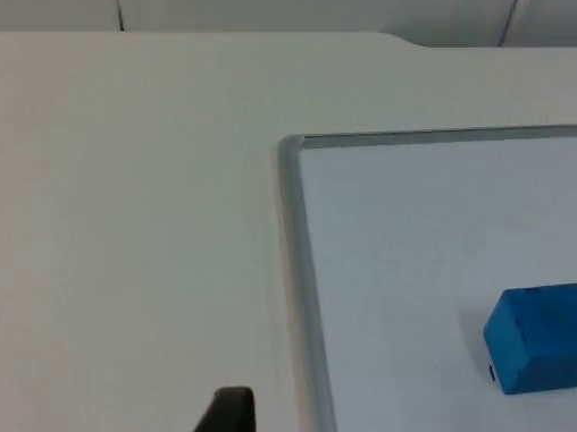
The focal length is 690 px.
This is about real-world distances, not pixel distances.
pixel (x=412, y=87) / pixel (x=509, y=331) distance	30.4cm
larger camera distance pixel (x=509, y=331) or pixel (x=0, y=245)	Pixel (x=0, y=245)
depth of pixel (x=161, y=17)	69.8cm
distance between pixel (x=161, y=17) and pixel (x=550, y=40)	41.0cm
pixel (x=550, y=40) z distance from camera	76.6cm
pixel (x=102, y=27) depth (from camera)	69.9cm
Euclidean pixel (x=0, y=245)–pixel (x=102, y=27)	28.4cm
pixel (x=412, y=87) z distance from camera	66.4cm
